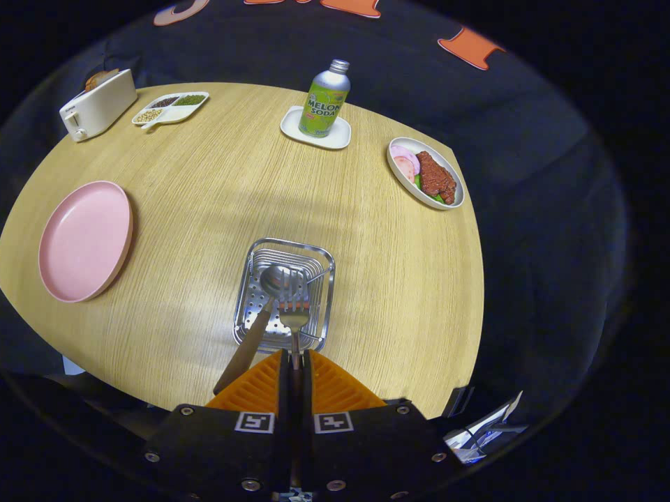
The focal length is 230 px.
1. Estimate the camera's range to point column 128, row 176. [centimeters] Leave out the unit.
24.5
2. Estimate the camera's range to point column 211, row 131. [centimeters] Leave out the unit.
33.0
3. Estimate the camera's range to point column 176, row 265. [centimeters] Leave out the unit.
23.8
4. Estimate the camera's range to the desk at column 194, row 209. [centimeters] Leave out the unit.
27.1
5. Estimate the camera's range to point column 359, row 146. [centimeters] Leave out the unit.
42.1
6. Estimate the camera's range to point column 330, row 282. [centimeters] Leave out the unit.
29.6
